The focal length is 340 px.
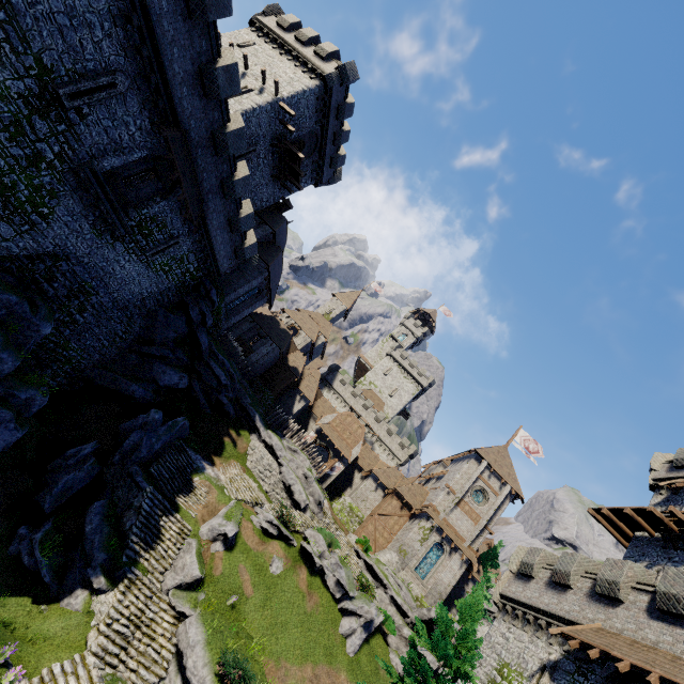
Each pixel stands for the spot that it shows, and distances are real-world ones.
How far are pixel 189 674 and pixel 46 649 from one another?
18.6 ft

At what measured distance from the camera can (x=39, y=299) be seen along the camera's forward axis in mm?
16984

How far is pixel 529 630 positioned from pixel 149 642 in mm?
19091

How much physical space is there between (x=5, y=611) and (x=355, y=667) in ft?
65.0

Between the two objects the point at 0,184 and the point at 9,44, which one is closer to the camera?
the point at 9,44

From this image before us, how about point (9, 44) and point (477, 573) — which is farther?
point (477, 573)

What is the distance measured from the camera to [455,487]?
3722 cm

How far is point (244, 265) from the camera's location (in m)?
28.2

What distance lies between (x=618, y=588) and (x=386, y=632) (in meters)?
18.5

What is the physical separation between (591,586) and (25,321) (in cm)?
3042

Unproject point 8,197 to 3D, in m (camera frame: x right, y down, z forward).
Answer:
(-14.05, -6.09, 14.38)

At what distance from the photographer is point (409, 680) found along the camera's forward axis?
46.9ft

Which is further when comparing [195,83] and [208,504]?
[208,504]

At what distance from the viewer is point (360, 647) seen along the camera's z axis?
2409cm

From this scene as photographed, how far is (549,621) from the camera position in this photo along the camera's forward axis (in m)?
17.4

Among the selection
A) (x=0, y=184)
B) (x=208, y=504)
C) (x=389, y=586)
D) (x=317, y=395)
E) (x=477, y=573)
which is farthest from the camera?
(x=317, y=395)

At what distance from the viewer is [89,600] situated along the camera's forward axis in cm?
1530

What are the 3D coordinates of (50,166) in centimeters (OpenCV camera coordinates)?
(-1247, -753, 1464)

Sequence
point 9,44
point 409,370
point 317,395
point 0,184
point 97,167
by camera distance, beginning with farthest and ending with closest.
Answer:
point 409,370
point 317,395
point 97,167
point 0,184
point 9,44

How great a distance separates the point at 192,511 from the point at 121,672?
346 inches

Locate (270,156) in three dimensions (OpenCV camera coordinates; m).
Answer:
(-6.26, -16.32, 30.11)

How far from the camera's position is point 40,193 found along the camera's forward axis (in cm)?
1510

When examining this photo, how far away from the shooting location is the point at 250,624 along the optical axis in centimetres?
1988
